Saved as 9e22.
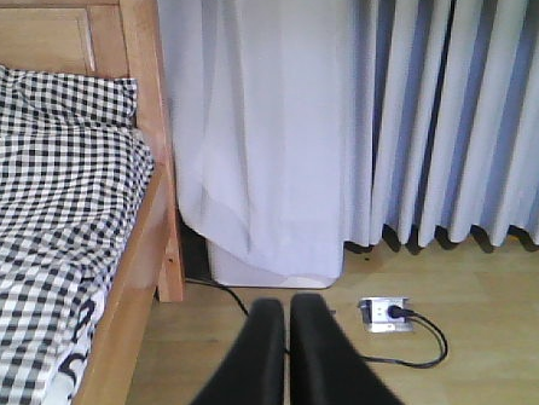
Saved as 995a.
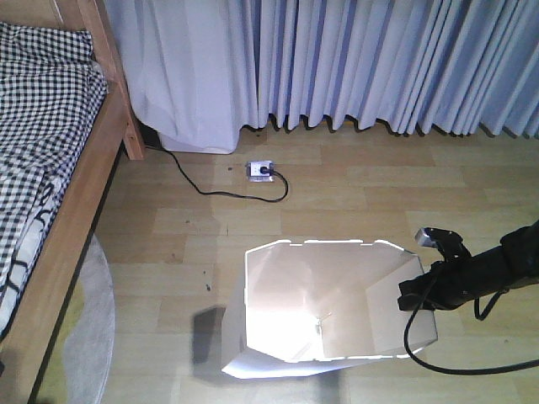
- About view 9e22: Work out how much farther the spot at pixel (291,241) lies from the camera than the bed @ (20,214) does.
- 0.56 m
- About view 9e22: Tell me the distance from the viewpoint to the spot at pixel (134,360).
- 1.04 m
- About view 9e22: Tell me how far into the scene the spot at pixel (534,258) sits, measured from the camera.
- 1.71 m
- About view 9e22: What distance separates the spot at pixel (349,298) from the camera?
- 1.56 m
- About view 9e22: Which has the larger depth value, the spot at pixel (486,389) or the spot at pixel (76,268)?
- the spot at pixel (486,389)
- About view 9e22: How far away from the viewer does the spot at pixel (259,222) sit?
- 1.42 m
